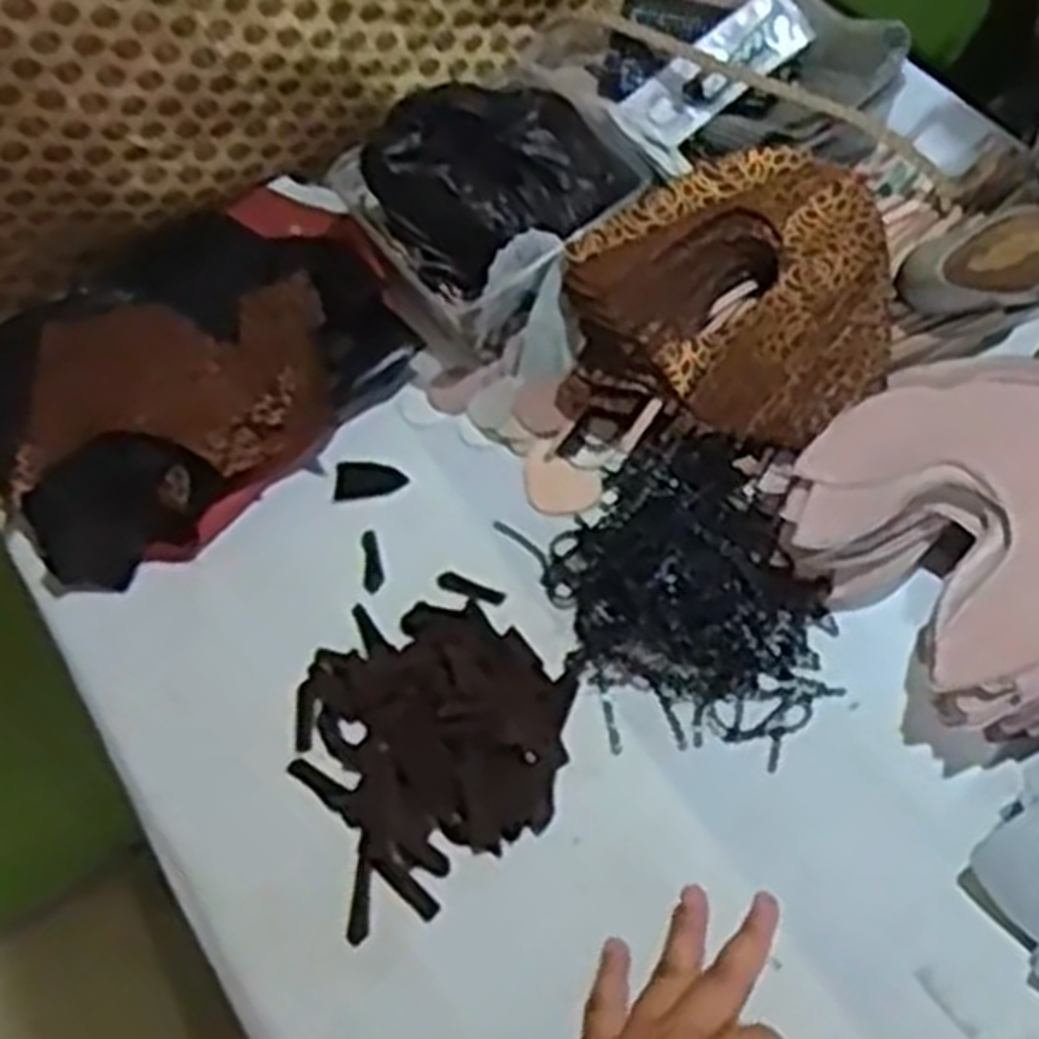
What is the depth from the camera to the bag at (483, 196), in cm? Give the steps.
Opposite edges: (389, 236), (576, 106)
Actual span across the line of sight ≈ 14.2 cm
Span in the image = √((576 − 389)² + (236 − 106)²) = 228 px
Focal length ≈ 1310 px
Depth = focal length × actual span ÷ span in the image = 1310 × 14.2 ÷ 228 = 81.6 cm
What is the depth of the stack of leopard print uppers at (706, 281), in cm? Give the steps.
Opposite edges: (559, 296), (895, 296)
Actual span across the line of sight ≈ 19.9 cm
Span in the image = 895 − 559 = 336 px
Depth = focal length × actual span ÷ span in the image = 1310 × 19.9 ÷ 336 = 77.6 cm
